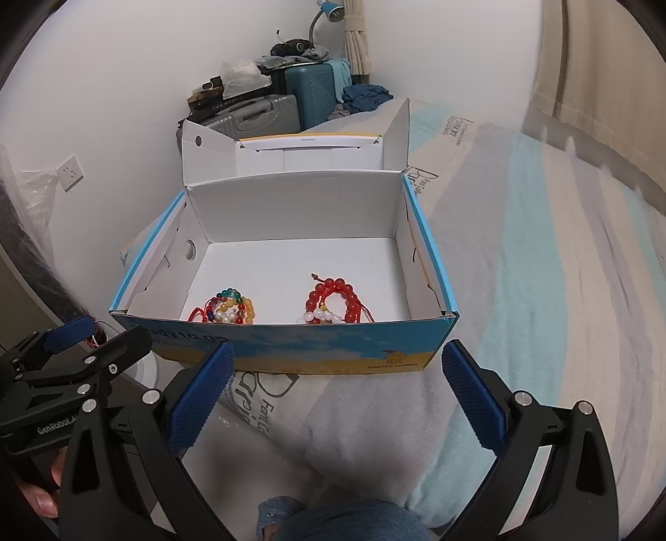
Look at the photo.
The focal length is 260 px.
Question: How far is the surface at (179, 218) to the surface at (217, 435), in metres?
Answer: 0.72

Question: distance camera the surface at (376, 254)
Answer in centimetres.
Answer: 39

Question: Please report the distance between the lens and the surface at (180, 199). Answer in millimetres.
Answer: 332

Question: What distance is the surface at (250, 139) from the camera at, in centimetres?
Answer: 53

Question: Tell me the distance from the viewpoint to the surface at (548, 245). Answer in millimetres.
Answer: 394

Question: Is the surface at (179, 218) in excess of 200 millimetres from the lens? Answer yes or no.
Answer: yes

